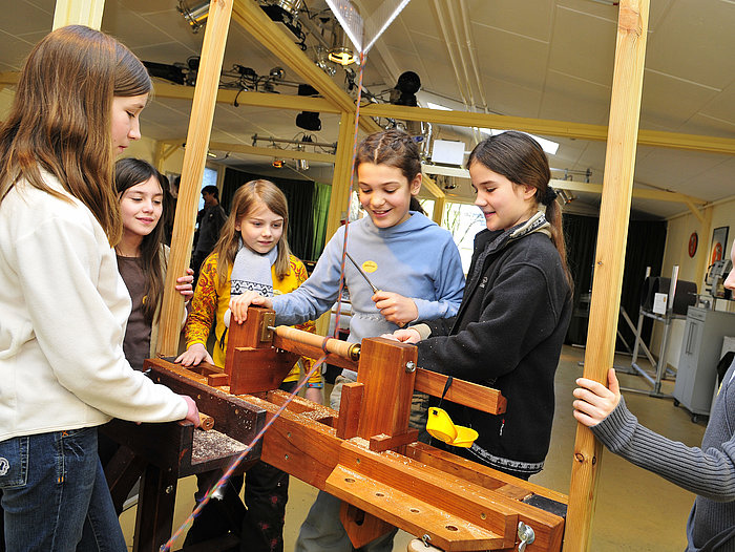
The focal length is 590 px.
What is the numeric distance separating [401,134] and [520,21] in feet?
9.13

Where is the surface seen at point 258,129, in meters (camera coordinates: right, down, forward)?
(-1.77, -2.39, 9.60)

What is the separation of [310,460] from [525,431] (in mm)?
421

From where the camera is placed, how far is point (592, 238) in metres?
11.8

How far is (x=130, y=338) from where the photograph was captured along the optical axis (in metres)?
1.61

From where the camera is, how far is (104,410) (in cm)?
97

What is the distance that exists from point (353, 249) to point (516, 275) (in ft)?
1.93

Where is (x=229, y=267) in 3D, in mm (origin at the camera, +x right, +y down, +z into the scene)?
(-457, -30, 1950)

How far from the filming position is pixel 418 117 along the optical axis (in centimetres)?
520

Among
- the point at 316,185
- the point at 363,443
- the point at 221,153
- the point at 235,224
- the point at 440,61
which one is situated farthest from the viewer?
the point at 316,185

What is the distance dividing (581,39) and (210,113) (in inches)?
120

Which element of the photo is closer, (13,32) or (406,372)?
(406,372)

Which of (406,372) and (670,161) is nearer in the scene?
(406,372)

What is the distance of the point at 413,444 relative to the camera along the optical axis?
108 cm

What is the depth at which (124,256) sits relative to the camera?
1.67 meters

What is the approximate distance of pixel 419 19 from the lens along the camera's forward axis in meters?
4.51

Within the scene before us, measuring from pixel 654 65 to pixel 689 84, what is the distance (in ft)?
1.21

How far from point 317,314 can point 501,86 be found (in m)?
4.52

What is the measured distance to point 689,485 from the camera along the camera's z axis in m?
0.90

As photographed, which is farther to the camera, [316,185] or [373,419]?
[316,185]

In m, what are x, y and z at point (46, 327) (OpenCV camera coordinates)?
(-0.47, 0.08, 0.87)

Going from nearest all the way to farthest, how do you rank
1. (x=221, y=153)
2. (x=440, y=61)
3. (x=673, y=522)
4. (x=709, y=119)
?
(x=673, y=522), (x=709, y=119), (x=440, y=61), (x=221, y=153)

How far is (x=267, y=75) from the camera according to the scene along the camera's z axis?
6.55 m
